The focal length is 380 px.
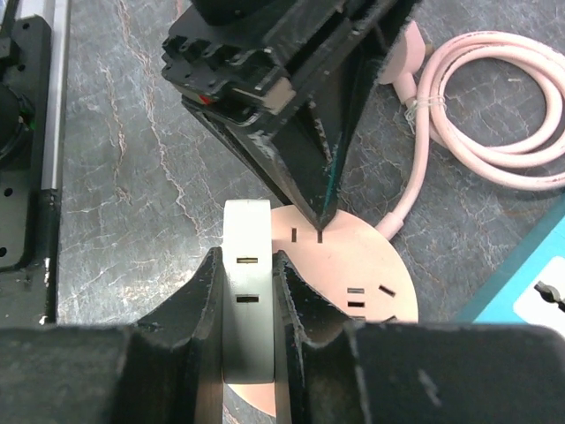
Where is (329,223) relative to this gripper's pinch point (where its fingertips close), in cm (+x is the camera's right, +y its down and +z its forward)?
(3.6, -1.2, 4.0)

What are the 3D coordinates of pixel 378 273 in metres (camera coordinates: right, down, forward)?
(0.044, 0.028, 0.179)

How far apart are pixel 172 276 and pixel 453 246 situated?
0.517ft

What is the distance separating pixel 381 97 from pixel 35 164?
0.756 ft

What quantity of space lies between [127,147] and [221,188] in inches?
2.88

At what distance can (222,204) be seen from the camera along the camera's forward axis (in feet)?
0.76

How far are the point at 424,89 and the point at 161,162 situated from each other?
166mm

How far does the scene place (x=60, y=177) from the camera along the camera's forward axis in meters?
0.25

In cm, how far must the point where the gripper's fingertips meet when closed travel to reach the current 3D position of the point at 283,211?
4.8

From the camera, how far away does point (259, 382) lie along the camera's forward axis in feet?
0.38

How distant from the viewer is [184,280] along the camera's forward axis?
217 mm

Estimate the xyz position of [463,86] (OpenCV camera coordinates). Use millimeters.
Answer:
(112, -78, 245)

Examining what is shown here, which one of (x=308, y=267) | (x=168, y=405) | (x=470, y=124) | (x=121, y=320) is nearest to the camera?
(x=168, y=405)

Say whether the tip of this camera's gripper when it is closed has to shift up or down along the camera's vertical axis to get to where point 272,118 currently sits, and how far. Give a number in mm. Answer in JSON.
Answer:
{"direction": "up", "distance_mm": 45}

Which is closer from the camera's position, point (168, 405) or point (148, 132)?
point (168, 405)

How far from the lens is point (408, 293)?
17.6 centimetres

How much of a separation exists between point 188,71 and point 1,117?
0.17 m

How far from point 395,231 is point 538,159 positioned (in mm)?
88

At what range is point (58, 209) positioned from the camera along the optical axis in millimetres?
238

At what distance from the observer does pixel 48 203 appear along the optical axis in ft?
0.78

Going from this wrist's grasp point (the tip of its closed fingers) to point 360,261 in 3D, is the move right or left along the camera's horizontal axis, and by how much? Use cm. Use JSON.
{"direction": "right", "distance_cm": 4.9}

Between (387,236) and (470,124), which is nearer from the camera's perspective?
(387,236)

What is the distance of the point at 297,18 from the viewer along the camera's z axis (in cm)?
10.7

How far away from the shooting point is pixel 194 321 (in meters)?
0.08

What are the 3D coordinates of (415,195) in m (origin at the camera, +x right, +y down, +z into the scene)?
(0.071, -0.009, 0.211)

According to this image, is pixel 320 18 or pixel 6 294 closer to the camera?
pixel 320 18

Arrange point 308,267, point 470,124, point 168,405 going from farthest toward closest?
1. point 470,124
2. point 308,267
3. point 168,405
